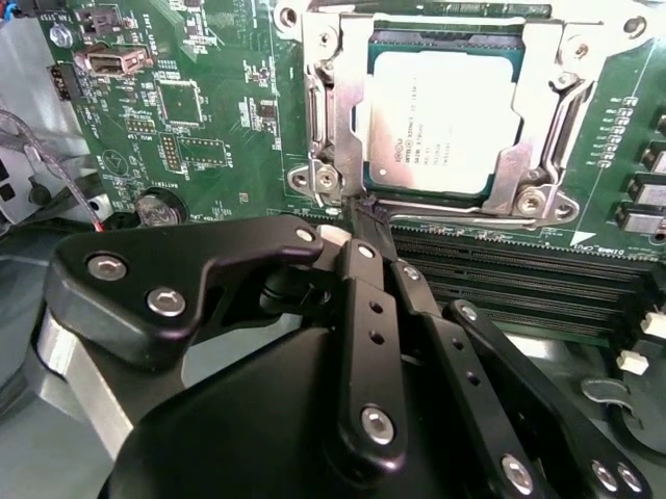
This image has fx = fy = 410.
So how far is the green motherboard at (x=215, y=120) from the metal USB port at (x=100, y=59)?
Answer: 4.1 cm
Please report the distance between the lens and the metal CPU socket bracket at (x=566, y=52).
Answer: 10.7 cm
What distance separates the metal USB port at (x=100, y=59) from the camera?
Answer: 13.4 cm
